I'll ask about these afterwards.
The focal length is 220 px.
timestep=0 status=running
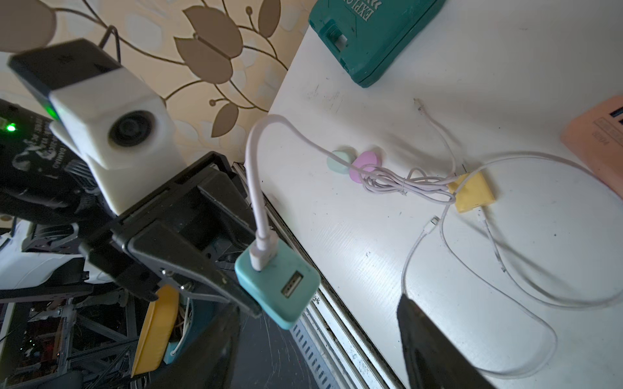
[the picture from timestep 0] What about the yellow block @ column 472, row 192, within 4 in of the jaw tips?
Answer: no
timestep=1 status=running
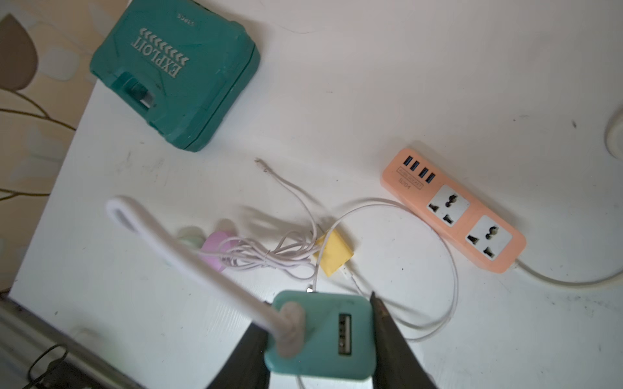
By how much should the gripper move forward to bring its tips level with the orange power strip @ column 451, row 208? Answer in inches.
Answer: 6 in
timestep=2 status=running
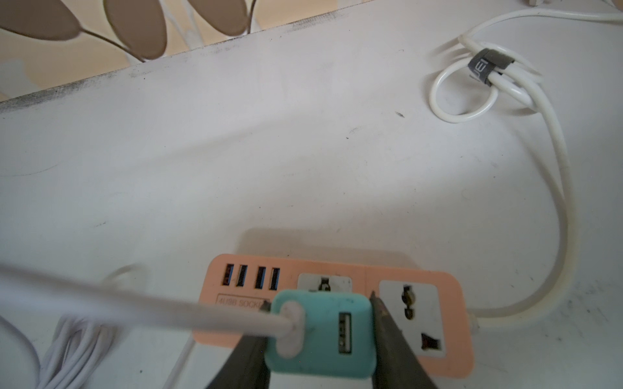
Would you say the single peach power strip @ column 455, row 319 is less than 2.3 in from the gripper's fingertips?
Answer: no
